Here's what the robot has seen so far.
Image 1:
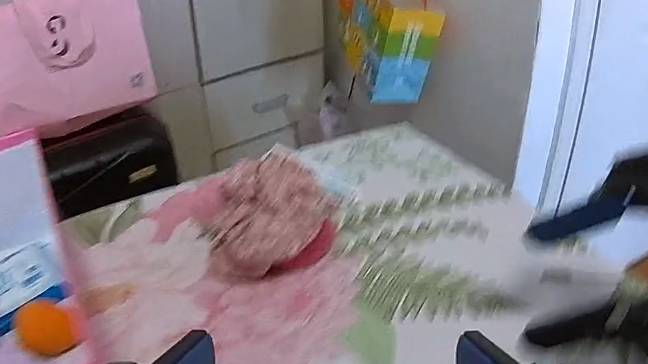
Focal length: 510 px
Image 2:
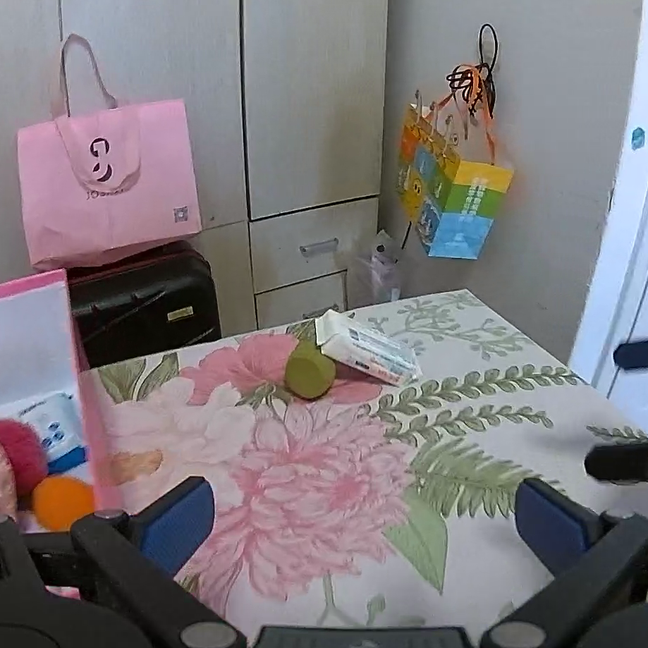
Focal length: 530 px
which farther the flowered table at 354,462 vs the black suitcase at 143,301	the black suitcase
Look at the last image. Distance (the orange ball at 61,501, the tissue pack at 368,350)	251 millimeters
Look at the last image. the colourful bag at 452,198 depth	843 millimeters
